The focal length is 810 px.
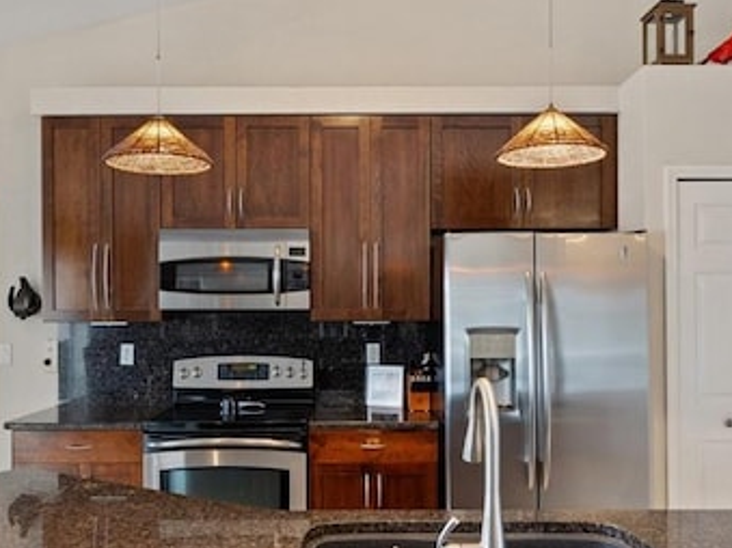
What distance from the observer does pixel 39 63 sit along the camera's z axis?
428 cm

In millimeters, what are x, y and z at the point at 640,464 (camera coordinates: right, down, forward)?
(1170, 818, 3424)

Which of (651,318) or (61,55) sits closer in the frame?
(651,318)

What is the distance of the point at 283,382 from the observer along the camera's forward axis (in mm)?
4166

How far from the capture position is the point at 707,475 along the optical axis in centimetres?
348

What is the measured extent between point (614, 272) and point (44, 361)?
2878 mm

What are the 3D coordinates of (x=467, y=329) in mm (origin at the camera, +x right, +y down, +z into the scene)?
(427, 235, 3403)

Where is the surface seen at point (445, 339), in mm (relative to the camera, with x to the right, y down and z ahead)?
(338, 282, 3425)

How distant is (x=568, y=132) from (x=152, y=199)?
2.16 metres

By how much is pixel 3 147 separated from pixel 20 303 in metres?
0.83

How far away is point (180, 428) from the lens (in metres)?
3.51

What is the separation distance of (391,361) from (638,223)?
1394mm

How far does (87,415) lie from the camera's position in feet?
12.4

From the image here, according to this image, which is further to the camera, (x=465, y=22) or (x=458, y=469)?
(x=465, y=22)

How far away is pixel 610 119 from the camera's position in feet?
13.2

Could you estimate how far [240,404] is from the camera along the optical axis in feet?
13.2

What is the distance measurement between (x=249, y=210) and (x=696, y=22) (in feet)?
8.31

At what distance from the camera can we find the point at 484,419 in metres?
1.37

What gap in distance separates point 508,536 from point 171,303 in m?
2.50

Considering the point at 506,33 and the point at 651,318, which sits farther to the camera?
the point at 506,33

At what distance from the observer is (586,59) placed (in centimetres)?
428
